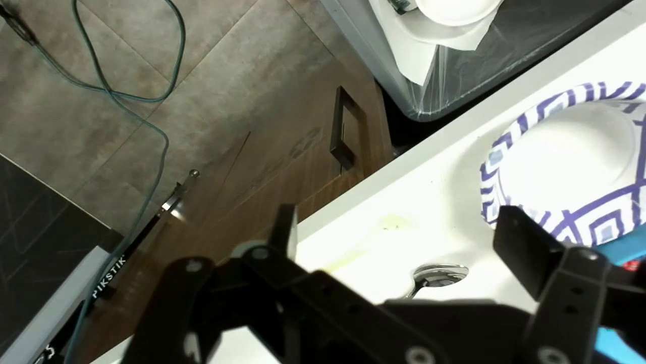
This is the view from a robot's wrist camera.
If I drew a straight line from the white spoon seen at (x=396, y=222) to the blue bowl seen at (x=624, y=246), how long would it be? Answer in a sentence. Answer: It comes to 18.8 centimetres.
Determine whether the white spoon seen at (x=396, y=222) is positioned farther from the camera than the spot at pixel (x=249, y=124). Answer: no
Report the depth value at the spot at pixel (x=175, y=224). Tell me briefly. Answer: Depth: 111.5 centimetres.
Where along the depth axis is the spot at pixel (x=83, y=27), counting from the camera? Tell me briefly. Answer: Approximately 111.1 centimetres.
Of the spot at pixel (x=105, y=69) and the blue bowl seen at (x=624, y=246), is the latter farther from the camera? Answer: no
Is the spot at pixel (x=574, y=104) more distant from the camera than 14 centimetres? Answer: yes
